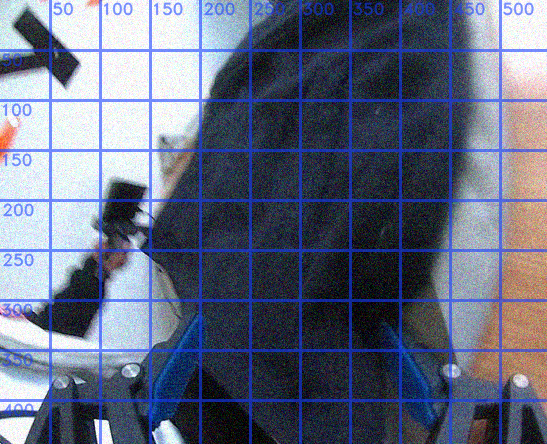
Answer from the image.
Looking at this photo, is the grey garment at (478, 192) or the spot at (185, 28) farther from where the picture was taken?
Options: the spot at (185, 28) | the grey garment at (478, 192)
the spot at (185, 28)
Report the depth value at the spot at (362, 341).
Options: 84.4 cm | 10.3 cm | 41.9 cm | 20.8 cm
10.3 cm
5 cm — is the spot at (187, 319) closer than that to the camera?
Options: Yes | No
No
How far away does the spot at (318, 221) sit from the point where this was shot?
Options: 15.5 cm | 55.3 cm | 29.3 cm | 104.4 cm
15.5 cm
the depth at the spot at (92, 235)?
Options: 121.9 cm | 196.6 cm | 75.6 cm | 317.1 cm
75.6 cm
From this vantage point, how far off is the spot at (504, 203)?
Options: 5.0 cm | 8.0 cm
8.0 cm
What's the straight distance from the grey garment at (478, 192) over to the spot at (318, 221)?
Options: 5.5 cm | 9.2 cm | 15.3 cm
9.2 cm
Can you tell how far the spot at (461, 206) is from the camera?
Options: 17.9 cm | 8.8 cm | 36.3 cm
8.8 cm
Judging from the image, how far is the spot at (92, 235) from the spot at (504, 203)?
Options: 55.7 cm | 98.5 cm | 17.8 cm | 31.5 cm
98.5 cm
